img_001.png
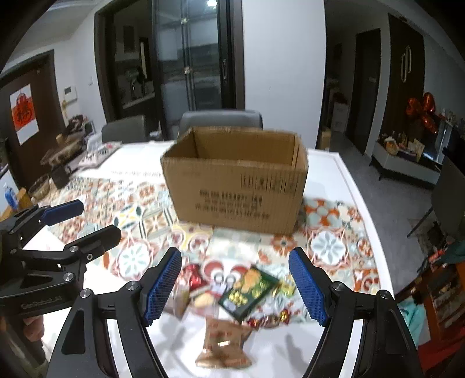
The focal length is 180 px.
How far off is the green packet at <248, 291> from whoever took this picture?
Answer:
~23.6 centimeters
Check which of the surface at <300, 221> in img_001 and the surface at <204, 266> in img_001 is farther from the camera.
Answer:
The surface at <300, 221> in img_001
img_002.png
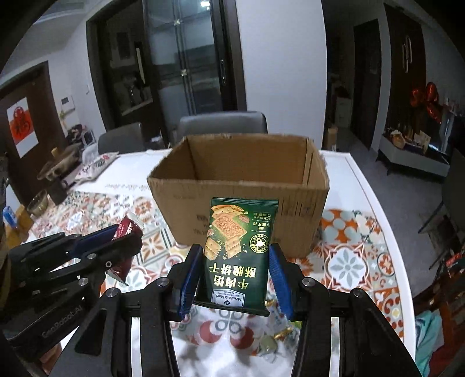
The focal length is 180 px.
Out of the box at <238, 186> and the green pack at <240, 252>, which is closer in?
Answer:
The green pack
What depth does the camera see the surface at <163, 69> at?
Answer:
~115.7 centimeters
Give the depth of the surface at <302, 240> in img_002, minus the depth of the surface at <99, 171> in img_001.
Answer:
-36.0 centimeters
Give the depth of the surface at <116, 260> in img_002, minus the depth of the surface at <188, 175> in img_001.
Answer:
-18.0 centimeters
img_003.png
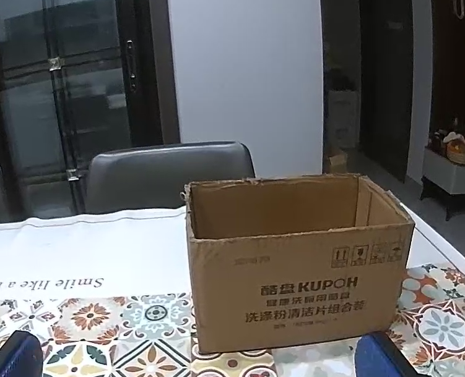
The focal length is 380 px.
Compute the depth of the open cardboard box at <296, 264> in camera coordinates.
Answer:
~36.0 centimeters
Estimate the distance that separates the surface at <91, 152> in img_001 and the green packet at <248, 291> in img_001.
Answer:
~85.6 centimeters
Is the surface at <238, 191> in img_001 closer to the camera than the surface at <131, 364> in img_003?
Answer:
Yes
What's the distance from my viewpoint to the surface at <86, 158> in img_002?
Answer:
~58.1 centimeters
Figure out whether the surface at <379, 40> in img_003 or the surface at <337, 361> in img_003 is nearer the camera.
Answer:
The surface at <337, 361> in img_003
